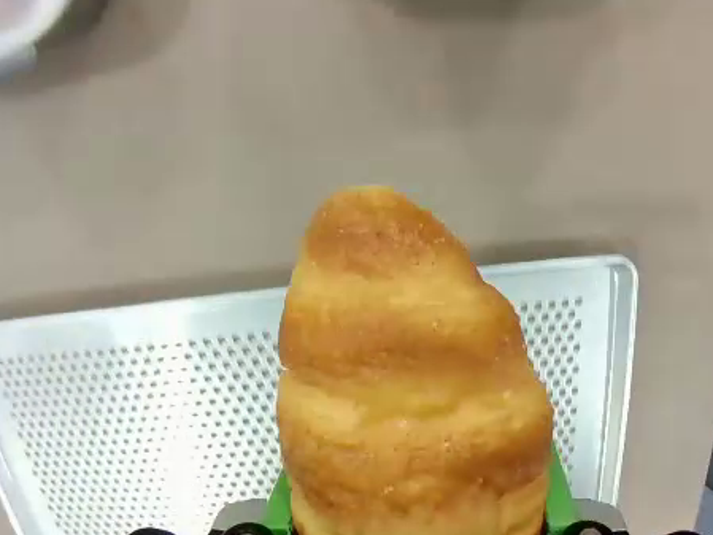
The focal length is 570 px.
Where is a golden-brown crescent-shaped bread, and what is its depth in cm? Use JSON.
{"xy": [416, 415], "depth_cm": 9.3}
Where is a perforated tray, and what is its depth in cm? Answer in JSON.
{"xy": [121, 421], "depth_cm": 29.6}
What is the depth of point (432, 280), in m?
0.10
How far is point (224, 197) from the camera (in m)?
0.27
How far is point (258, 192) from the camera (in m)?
0.27
